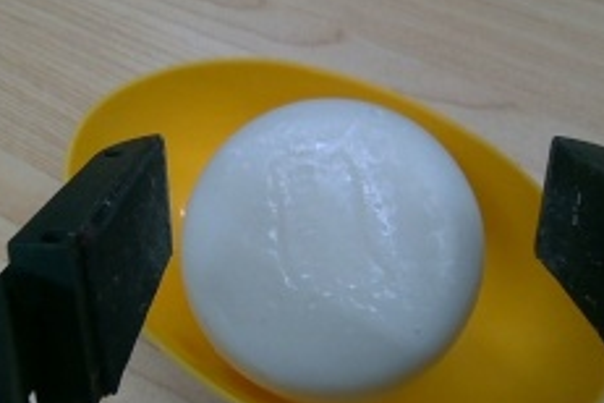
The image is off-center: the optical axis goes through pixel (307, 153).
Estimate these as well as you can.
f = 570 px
Where in 3D space is the round white soap bar, relative to the camera? Use the camera axes x right, y down, z forward and give the answer in cm.

0.5, 1.9, 11.4

